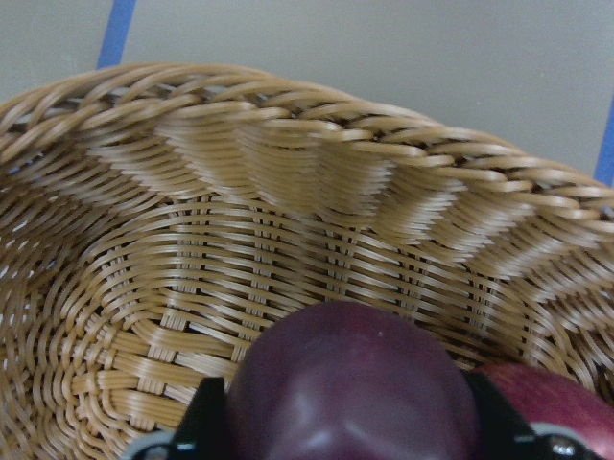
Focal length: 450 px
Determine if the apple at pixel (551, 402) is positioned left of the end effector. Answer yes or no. no
